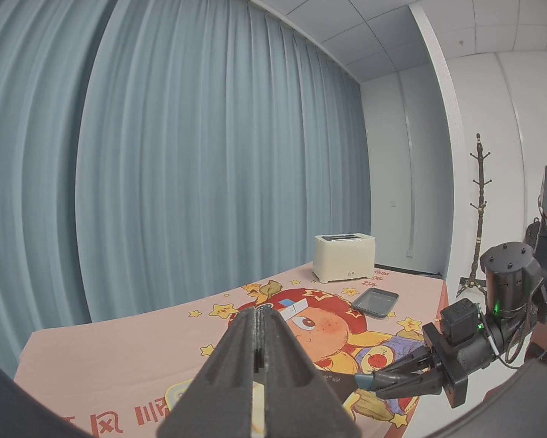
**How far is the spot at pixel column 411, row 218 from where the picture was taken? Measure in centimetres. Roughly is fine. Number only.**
238

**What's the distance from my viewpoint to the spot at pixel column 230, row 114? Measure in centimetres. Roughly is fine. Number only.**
115

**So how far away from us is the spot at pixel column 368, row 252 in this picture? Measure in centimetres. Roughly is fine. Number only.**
72

